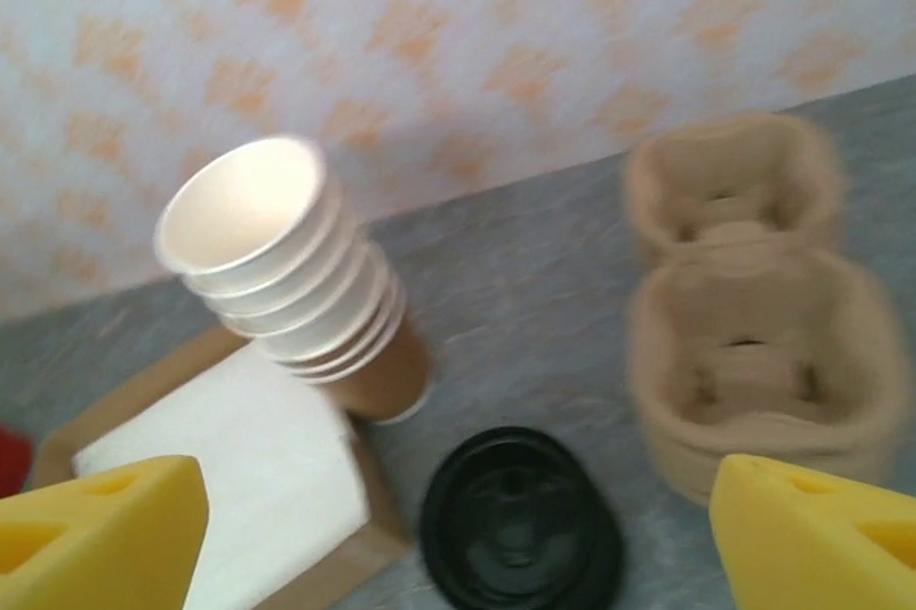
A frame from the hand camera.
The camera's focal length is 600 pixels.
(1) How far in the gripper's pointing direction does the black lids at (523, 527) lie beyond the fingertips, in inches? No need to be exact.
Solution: 6 in.
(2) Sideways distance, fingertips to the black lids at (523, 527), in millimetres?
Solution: Right 34 mm.
